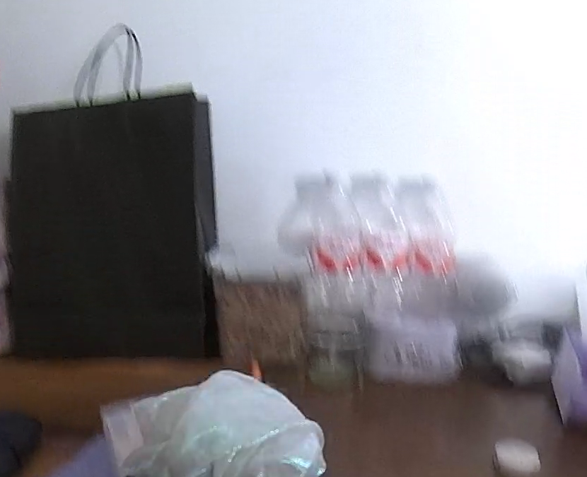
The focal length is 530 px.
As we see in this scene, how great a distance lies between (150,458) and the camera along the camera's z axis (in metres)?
0.111

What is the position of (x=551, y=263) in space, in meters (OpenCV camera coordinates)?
(0.378, 0.019, 0.707)

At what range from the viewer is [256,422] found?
11.8 centimetres

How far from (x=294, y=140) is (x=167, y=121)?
7.20 inches

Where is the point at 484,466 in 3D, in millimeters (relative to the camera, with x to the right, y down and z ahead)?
(167, 182, 394)

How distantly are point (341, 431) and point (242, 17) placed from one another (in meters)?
0.541

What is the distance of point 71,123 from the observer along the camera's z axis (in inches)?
23.74

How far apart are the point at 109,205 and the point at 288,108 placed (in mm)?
266

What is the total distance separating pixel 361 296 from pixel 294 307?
88mm

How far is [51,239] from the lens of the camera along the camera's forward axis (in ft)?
1.996

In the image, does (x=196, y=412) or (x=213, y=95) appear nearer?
(x=196, y=412)

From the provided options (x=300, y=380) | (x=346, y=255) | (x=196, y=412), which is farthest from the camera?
(x=346, y=255)

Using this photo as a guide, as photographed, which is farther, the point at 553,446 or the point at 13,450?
the point at 553,446

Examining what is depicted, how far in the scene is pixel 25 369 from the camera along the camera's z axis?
16.14 inches

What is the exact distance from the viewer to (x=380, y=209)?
0.679m

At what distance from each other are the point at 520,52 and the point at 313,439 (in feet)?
2.363

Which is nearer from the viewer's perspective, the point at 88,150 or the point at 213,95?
the point at 88,150

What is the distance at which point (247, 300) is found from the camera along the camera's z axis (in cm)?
60.8

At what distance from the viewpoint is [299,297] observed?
0.614 metres

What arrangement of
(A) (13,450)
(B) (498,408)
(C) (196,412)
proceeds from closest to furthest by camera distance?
1. (C) (196,412)
2. (A) (13,450)
3. (B) (498,408)

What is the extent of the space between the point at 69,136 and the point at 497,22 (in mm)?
596

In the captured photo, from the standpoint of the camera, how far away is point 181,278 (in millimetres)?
601

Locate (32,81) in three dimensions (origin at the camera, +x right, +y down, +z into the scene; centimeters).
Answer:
(-37.1, -25.1, 69.0)
